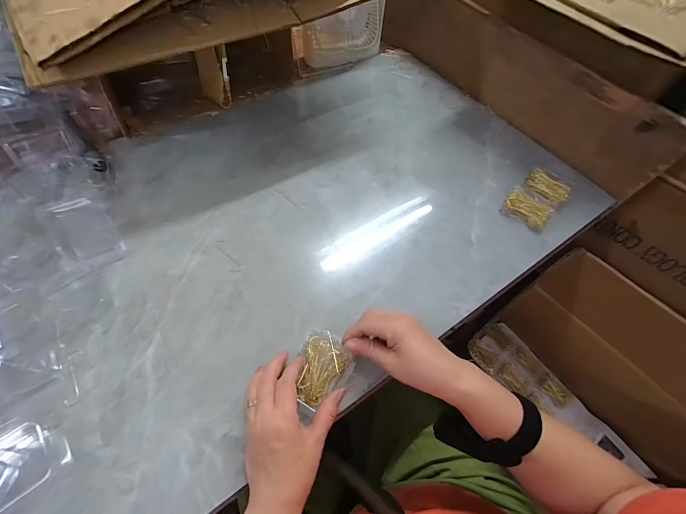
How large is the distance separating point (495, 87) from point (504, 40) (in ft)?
0.35

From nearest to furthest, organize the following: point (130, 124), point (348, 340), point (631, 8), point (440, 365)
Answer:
point (440, 365), point (348, 340), point (631, 8), point (130, 124)

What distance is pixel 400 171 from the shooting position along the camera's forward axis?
57.3 centimetres

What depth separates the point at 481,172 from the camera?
0.59 m

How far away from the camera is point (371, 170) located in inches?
22.42

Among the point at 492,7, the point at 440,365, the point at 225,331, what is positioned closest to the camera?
the point at 440,365

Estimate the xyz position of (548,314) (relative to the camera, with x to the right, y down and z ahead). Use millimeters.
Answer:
(492, 137, 747)

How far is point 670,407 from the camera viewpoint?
617mm

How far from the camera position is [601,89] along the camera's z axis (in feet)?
1.73

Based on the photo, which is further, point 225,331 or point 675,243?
point 675,243

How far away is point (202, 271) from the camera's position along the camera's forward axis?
442 millimetres

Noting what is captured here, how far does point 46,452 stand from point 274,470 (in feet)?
0.81

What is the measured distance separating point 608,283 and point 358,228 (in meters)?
0.49

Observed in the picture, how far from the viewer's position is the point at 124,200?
1.630 feet

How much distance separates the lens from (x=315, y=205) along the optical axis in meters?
0.52

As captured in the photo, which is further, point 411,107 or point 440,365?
point 411,107

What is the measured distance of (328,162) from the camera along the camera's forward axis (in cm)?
57.3

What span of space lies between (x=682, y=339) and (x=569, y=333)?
208 millimetres

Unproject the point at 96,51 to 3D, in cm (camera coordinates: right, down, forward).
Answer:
(-30.3, -25.3, 38.4)

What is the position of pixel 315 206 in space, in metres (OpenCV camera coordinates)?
(-0.047, -0.085, 0.522)

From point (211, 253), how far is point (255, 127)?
0.955 ft

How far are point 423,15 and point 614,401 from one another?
98.7 centimetres
